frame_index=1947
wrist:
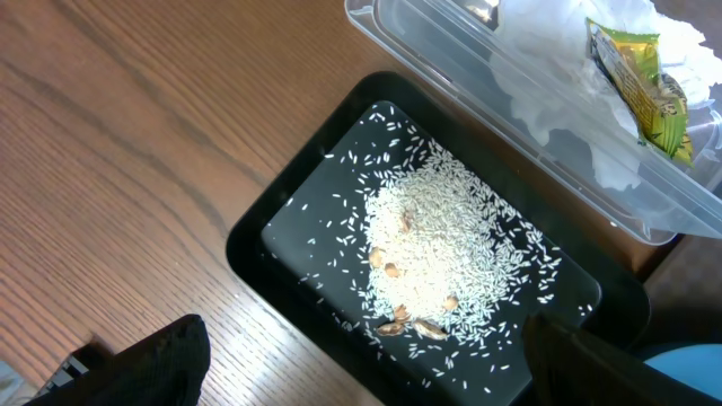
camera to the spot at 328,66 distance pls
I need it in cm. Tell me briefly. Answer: It's roughly 30.4 centimetres from the lens.
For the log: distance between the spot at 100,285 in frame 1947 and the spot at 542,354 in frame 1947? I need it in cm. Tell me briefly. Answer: Approximately 34.7 centimetres.
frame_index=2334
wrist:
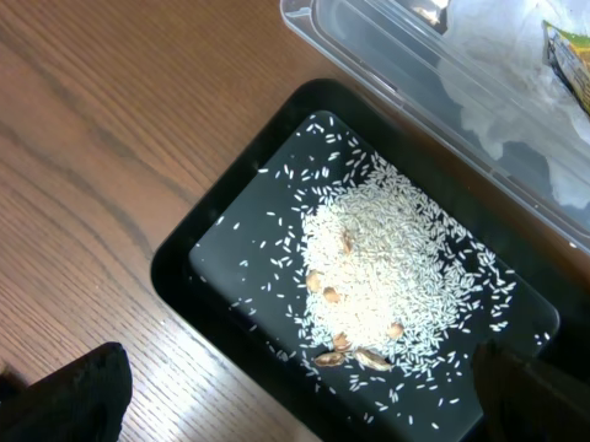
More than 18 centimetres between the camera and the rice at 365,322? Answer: Yes.
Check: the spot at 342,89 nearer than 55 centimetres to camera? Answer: Yes.
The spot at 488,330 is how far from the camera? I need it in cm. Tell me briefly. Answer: Roughly 29.6 centimetres from the viewpoint.
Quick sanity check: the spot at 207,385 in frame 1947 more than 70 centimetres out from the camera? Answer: No.
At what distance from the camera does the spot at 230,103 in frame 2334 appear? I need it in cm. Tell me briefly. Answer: Around 30.8 centimetres.
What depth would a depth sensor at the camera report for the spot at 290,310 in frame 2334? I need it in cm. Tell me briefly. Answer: Approximately 30.0 centimetres.
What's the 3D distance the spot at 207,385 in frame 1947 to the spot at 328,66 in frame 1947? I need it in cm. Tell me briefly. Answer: Somewhere around 28.6 centimetres.
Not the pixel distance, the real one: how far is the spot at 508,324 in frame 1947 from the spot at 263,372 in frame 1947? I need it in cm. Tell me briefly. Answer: Looks like 20.6 centimetres.
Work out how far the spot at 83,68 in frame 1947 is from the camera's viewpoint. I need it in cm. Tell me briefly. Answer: It's about 30.9 centimetres away.
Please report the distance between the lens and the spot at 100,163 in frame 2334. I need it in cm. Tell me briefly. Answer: 31.1 centimetres, roughly.
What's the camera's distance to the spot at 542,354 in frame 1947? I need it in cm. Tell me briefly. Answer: 8.8 centimetres, roughly.
